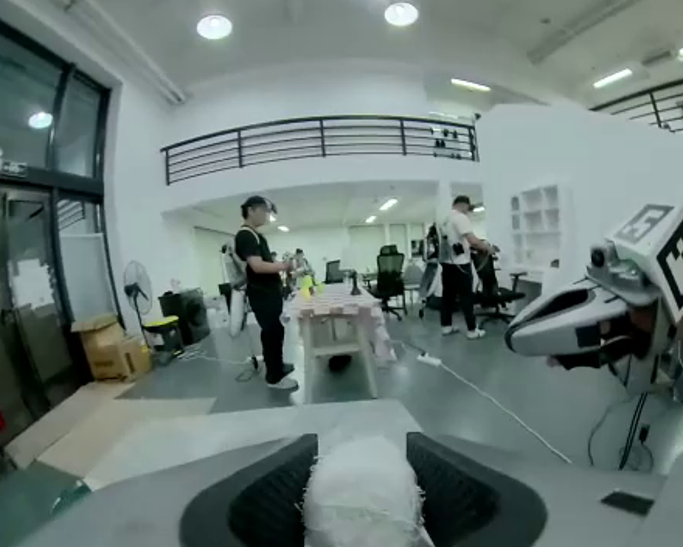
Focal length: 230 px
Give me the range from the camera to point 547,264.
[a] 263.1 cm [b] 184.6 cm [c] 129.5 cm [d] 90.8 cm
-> [a] 263.1 cm
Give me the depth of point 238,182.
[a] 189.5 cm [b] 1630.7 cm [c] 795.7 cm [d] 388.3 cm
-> [d] 388.3 cm
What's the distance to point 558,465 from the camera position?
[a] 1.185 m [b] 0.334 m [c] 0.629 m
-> [c] 0.629 m
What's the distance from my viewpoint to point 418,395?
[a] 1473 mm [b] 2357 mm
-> [a] 1473 mm
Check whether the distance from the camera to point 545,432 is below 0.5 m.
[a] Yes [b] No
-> [b] No
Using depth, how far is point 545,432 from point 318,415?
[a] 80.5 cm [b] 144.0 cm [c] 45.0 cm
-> [b] 144.0 cm
